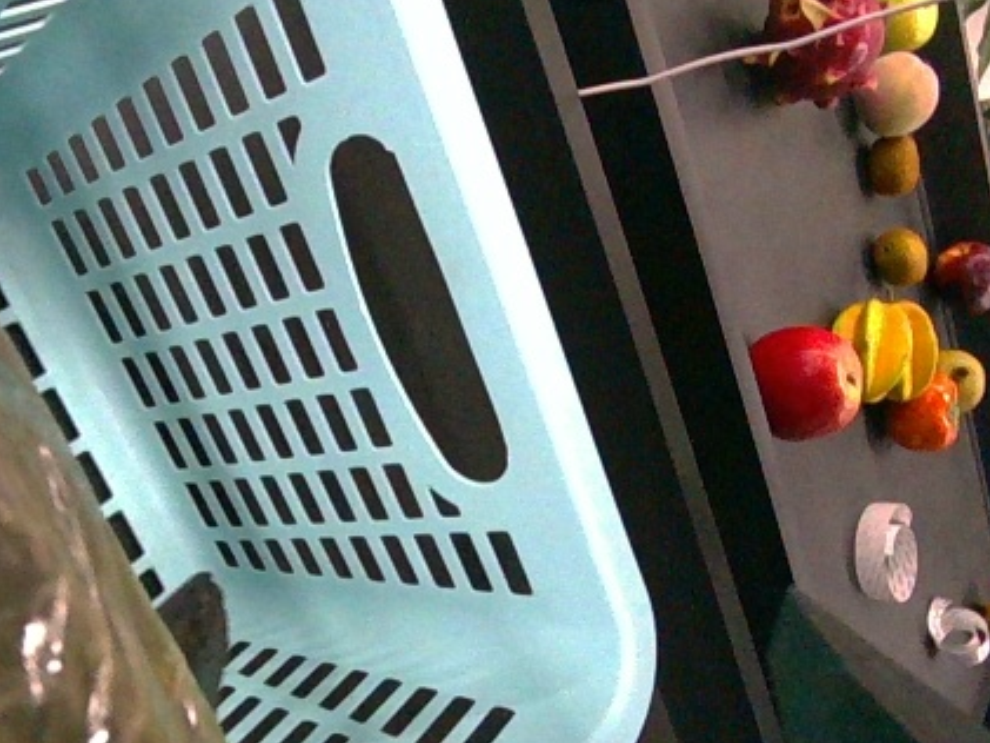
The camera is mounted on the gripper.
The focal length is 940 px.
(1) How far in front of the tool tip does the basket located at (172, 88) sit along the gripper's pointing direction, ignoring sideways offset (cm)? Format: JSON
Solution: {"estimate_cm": 20.7}
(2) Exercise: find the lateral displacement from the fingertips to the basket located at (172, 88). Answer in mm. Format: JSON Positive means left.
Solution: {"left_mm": 77}
